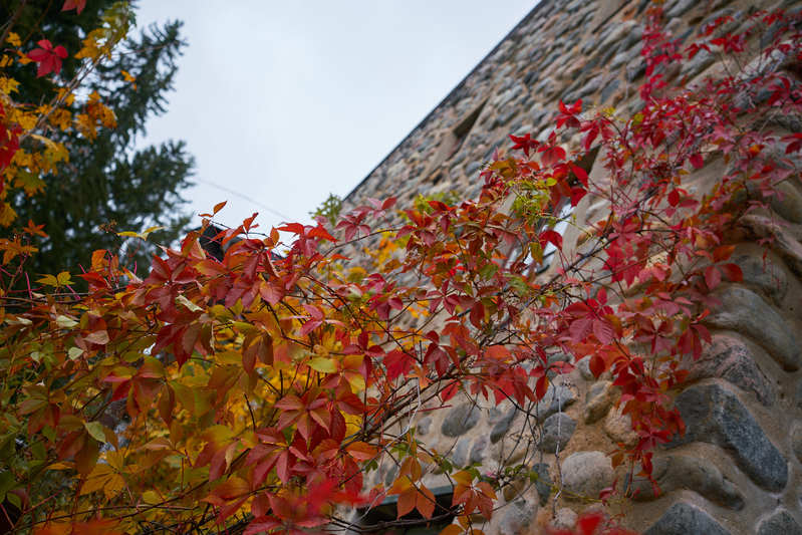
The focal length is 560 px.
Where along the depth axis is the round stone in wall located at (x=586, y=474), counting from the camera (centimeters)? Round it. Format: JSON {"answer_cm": 171}
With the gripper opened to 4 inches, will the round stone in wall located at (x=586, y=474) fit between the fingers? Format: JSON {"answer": false}
